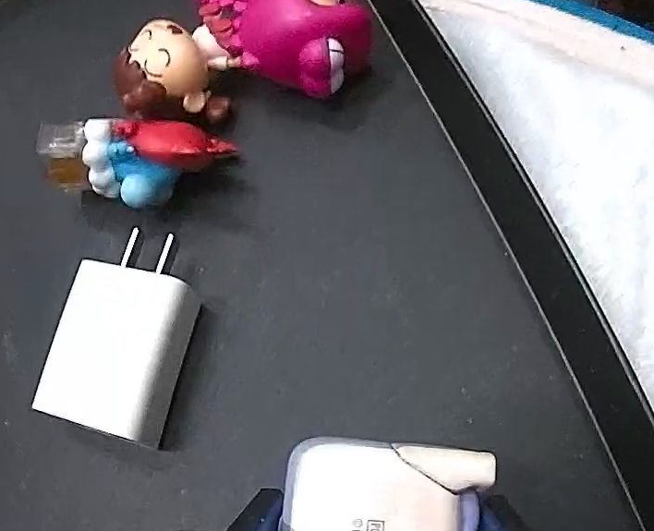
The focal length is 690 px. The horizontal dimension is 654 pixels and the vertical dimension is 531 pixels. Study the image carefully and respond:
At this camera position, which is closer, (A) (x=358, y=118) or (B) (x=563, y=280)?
(B) (x=563, y=280)

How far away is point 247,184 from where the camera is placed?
214mm

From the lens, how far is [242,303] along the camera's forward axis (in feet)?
0.655

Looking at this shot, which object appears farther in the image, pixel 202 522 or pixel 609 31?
pixel 609 31

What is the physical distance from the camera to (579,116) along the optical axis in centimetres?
19.5

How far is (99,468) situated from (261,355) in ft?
0.195

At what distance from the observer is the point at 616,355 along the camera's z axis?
0.475 feet

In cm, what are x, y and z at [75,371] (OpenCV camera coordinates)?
(-7.0, 2.8, 18.1)

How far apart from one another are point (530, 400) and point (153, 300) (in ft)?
0.344

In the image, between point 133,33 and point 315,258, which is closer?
point 315,258

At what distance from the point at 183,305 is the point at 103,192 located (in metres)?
0.050

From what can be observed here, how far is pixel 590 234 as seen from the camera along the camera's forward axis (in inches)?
7.17

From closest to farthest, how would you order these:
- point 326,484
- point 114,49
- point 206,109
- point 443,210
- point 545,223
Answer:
point 326,484 → point 545,223 → point 443,210 → point 206,109 → point 114,49

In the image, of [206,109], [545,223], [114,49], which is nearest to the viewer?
[545,223]

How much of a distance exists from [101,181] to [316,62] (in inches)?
2.90

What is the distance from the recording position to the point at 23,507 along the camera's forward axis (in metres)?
0.188

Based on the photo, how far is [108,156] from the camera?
197mm

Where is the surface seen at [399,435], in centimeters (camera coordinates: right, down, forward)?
(1.9, 4.5, 17.7)

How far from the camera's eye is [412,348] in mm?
185

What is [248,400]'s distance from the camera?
18.8 cm

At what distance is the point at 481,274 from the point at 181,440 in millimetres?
97

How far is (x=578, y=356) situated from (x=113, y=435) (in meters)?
0.124

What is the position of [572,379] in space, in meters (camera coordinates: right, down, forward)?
(0.065, 0.030, 0.173)
